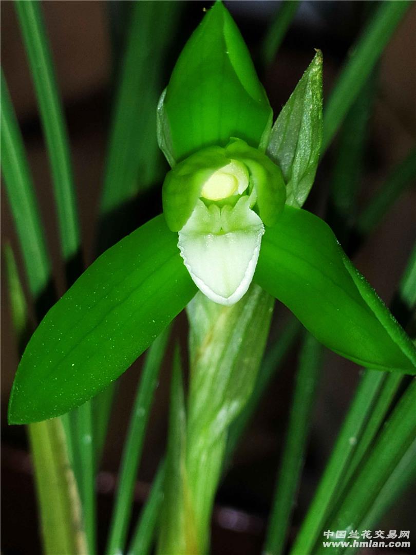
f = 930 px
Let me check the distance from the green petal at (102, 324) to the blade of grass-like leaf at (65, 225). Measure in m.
0.017 metres
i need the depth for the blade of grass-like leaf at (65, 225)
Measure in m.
0.116 metres
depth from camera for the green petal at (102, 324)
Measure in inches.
4.2 inches
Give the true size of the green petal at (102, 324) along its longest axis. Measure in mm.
28 millimetres
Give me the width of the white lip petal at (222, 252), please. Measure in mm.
9 millimetres
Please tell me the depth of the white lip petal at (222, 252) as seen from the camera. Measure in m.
0.107 metres
